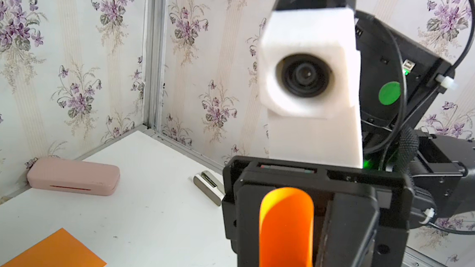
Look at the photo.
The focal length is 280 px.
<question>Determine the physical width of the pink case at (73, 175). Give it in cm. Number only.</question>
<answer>7.2</answer>
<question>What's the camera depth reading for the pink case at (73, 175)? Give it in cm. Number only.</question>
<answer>60.7</answer>
